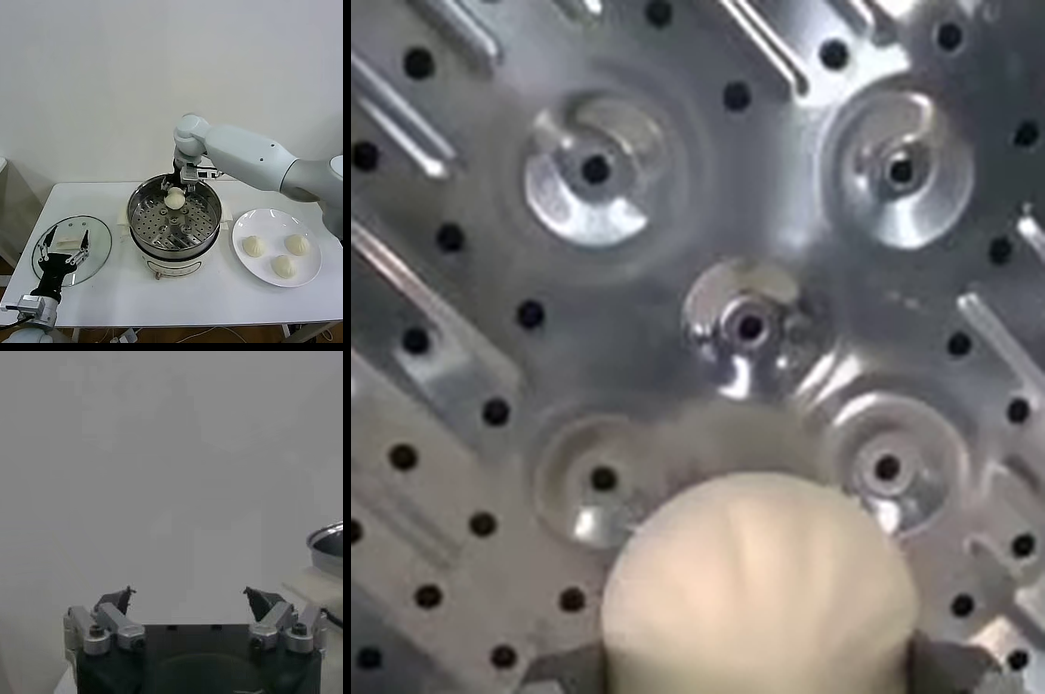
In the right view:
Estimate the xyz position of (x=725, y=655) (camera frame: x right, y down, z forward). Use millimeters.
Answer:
(6, 69, 221)

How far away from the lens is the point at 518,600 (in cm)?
24.9

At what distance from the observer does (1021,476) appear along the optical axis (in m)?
0.256

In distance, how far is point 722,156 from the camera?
0.781ft

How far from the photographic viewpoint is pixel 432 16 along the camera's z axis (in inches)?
8.98

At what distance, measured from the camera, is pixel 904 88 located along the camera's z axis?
0.241 meters

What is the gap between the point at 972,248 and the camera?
248mm

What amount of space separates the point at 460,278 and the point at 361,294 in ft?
0.073

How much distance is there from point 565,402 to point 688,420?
3.0 cm

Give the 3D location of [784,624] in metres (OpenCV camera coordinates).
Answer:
(0.019, 0.062, 0.222)

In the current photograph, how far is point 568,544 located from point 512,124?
99mm

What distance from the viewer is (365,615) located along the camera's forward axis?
24.5 centimetres

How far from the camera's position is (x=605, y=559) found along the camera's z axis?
249mm

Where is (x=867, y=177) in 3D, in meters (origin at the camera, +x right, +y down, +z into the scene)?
(0.040, -0.039, 0.243)

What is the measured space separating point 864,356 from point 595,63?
91 millimetres

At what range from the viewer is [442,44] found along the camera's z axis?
229mm

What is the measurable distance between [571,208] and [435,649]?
0.113 m

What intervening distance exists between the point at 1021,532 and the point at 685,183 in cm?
12.3
